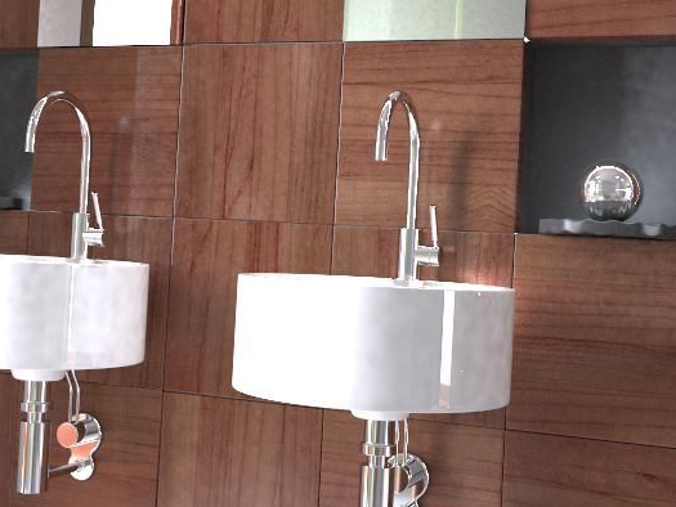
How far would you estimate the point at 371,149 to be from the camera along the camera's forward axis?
1.95 metres

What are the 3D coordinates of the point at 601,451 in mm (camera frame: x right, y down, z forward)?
(413, 309, 1808)

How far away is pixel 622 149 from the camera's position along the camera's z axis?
6.28ft

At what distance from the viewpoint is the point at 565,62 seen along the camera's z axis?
76.8 inches

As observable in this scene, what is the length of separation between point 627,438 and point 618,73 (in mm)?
602

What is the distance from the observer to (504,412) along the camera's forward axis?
6.11 ft

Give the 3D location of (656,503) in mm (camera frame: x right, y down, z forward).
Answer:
(488, 384, 1779)

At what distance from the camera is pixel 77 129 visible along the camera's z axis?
2161 mm

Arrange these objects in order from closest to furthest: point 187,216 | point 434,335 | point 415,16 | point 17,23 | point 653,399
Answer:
point 434,335
point 653,399
point 415,16
point 187,216
point 17,23

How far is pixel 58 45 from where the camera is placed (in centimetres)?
217

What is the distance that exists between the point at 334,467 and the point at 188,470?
0.28 meters

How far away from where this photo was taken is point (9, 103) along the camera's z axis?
7.74 ft

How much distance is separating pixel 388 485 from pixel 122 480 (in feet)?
1.96

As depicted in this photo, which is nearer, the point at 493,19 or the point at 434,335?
the point at 434,335

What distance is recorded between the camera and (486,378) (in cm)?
159

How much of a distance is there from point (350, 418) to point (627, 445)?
46 cm

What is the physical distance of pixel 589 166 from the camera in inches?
70.6

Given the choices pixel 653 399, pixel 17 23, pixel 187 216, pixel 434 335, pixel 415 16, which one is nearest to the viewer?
pixel 434 335

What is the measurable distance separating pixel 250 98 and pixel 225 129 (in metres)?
0.07

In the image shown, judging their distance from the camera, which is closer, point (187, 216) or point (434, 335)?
point (434, 335)

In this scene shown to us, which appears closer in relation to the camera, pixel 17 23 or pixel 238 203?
pixel 238 203

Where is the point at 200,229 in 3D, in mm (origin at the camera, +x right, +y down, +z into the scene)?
(-250, -43, 2064)

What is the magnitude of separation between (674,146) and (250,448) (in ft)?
2.92
